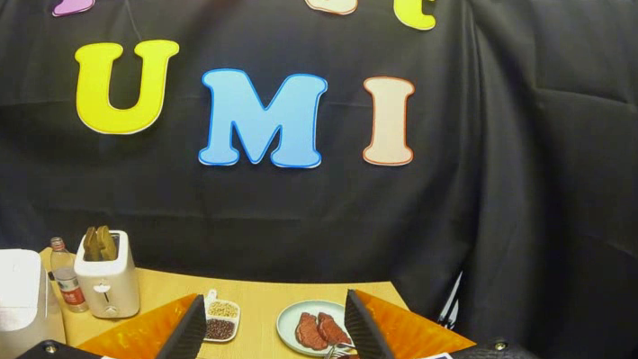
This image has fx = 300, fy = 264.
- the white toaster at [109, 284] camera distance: 43.6 cm.
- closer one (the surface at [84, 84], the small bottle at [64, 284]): The small bottle at [64, 284].
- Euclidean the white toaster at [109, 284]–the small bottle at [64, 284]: 12.8 cm.
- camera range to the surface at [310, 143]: 82.3 cm.
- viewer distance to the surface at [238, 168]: 78.1 cm.
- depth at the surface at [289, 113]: 79.0 cm.
